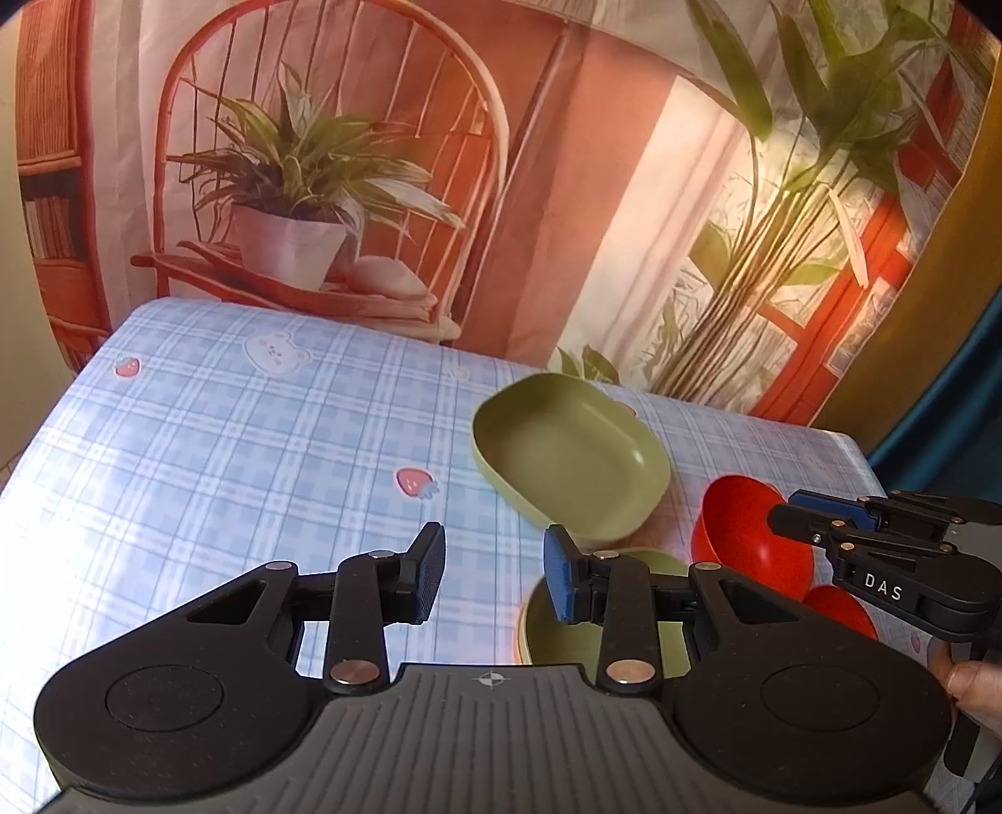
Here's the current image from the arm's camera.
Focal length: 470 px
[request] Which direction must the red bowl near (x=732, y=532) be moved, horizontally, to be centred in the photograph?
[reply] Left.
[request] If the green bowl near (x=562, y=450) stays put, which way does the red bowl near (x=732, y=532) go to reach it, right or left?
[reply] Left.
[request] So the gripper opens to 9.2 cm. Is the green bowl near (x=562, y=450) narrow enough for it? (yes/no)
[reply] No.
